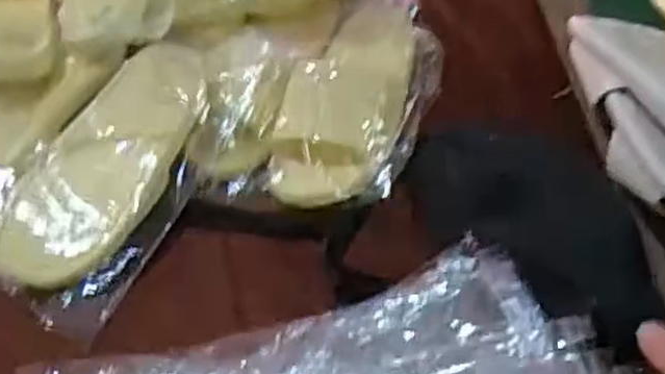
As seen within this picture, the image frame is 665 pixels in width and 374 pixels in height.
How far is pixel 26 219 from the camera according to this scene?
0.692 meters

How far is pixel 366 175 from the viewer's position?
2.205ft

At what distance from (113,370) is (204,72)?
30.8 cm

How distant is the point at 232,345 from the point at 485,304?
195mm

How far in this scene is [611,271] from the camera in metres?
0.599

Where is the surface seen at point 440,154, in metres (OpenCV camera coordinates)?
(0.094, -0.028, 0.686)

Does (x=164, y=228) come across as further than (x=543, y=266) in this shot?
Yes

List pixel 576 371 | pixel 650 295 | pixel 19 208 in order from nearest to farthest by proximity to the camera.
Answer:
1. pixel 576 371
2. pixel 650 295
3. pixel 19 208

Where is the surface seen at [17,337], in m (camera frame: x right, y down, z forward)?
(-0.255, 0.121, 0.650)

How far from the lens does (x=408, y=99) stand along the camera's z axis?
2.513 feet

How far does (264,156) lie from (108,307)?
0.638 feet

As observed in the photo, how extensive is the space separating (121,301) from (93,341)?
3.9 centimetres

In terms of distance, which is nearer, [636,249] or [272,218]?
[636,249]

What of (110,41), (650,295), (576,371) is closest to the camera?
(576,371)

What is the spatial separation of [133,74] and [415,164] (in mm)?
276

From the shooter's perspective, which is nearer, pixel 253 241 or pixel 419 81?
pixel 253 241

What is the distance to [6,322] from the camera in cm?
65.7

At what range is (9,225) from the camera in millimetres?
694

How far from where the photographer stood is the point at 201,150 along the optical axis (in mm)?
736

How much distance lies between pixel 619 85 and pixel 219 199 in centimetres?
37.3

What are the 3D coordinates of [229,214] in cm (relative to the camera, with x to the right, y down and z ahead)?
(-9.3, 2.5, 72.5)

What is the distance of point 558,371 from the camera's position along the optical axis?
1.853 ft

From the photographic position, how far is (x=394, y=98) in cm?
76.7
